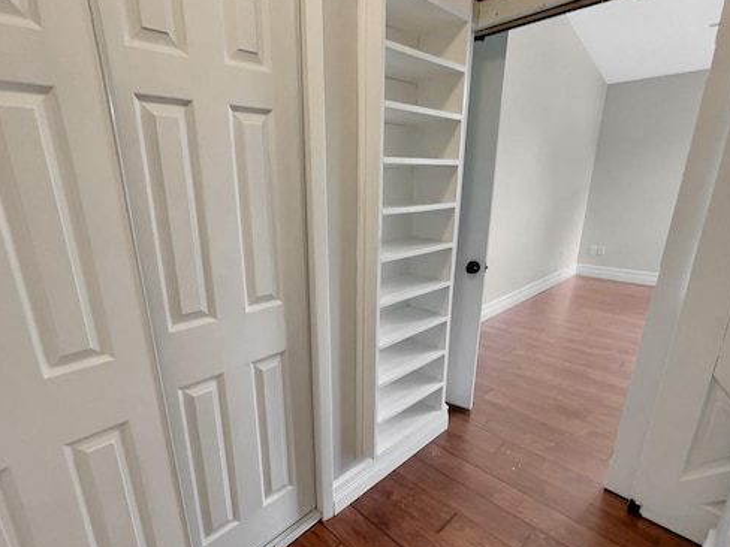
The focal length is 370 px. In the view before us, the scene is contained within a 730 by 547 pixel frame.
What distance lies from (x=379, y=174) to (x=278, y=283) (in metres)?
0.52

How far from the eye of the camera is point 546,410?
243cm

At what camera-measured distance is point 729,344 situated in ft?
4.59

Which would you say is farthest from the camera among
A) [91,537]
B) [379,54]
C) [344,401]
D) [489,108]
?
[489,108]

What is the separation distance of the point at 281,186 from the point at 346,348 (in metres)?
0.69

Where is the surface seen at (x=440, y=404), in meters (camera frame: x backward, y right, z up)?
(-2.13, 0.42, -0.77)

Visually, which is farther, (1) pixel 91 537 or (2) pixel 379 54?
(2) pixel 379 54

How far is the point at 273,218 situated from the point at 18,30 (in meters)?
0.67

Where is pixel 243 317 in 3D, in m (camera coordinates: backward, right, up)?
(-1.13, -0.39, -0.14)

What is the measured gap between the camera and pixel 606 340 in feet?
11.8

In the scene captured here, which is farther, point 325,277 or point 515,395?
point 515,395

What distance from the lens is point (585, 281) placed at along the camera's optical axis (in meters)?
5.68

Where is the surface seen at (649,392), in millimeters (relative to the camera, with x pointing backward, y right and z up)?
(-1631, 1179, -510)

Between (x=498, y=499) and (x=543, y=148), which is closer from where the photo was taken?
(x=498, y=499)

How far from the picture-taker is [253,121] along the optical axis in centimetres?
108

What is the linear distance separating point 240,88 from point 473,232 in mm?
1442

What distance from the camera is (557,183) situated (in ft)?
15.9

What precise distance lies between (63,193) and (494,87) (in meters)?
1.90

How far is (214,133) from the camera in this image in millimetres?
997

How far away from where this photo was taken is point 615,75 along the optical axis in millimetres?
5334

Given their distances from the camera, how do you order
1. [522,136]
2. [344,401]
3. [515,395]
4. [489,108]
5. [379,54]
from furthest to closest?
[522,136]
[515,395]
[489,108]
[344,401]
[379,54]

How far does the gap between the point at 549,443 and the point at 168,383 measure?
6.75ft

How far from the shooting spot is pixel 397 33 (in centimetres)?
179
